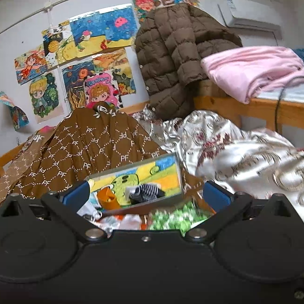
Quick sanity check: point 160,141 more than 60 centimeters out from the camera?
Yes.
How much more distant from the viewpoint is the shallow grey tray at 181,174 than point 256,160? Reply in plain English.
19.5 centimeters.
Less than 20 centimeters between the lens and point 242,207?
Yes.
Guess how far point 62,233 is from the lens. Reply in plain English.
5.3 centimeters.
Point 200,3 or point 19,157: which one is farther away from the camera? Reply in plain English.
It would be point 200,3.
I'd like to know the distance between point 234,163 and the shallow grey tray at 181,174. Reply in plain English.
That's roughly 18.7 centimeters.
